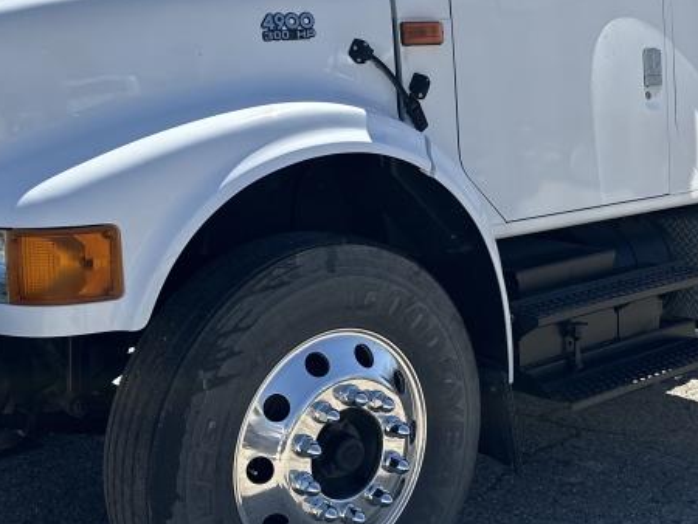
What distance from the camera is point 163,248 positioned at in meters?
2.55

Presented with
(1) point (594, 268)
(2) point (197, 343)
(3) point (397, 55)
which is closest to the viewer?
(2) point (197, 343)

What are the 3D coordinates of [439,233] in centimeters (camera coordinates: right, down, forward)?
(25, -8, 321)

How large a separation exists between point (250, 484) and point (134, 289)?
0.55 m

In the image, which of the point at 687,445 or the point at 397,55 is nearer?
the point at 397,55

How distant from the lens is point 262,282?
8.82ft

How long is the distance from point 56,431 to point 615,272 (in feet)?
6.09

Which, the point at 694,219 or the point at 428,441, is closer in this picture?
the point at 428,441

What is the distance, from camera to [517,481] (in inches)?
158

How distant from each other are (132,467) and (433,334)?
832 millimetres

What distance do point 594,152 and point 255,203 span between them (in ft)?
3.87

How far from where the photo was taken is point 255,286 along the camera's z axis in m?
2.68

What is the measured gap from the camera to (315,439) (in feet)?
9.21

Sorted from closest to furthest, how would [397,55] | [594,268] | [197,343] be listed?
1. [197,343]
2. [397,55]
3. [594,268]

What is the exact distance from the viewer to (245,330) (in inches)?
104

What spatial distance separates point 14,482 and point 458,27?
87.3 inches

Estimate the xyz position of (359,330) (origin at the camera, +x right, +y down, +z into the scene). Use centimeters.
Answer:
(3, 17, 284)

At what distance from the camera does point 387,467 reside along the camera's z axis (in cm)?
295

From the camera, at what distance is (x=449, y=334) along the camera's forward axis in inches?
119

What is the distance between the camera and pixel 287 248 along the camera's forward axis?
279 cm

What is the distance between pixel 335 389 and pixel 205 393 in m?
0.35

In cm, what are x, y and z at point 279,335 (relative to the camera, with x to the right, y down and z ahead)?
(-16, 17, 269)

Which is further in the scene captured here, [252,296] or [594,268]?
[594,268]
